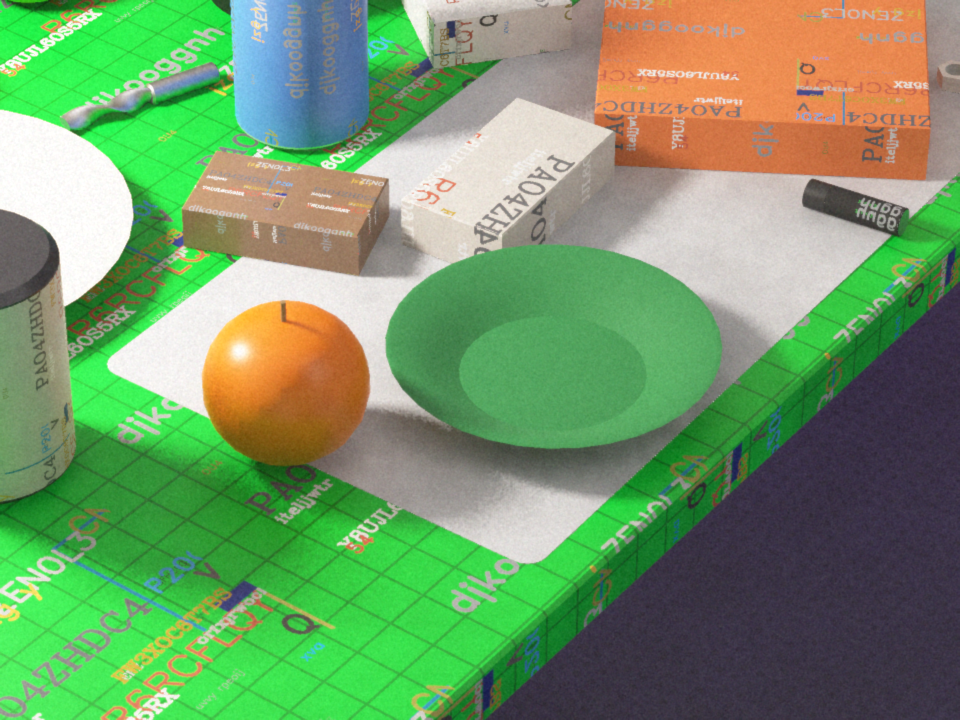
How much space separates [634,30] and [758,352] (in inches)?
9.07

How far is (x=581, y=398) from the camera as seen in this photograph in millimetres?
1556

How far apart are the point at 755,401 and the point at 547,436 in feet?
0.33

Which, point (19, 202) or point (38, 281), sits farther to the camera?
point (19, 202)

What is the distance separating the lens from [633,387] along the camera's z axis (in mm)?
1562

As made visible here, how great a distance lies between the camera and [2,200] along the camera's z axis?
1.68 metres

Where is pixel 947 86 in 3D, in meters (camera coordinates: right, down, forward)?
(0.234, -0.137, 1.760)

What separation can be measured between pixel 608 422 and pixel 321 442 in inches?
5.20

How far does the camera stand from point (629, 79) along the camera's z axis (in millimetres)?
1711

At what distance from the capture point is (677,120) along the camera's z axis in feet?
5.54

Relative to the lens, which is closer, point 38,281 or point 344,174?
point 38,281

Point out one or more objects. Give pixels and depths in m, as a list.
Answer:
- plate (553,346): 1.586 m
- box (286,212): 1.635 m

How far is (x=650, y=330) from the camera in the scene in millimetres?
1587

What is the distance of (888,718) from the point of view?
2492 mm

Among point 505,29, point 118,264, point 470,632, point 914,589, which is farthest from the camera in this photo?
point 914,589

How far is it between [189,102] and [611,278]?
26.6 centimetres

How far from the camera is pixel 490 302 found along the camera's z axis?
1602mm

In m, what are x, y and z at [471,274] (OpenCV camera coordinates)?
(-0.004, -0.039, 1.606)
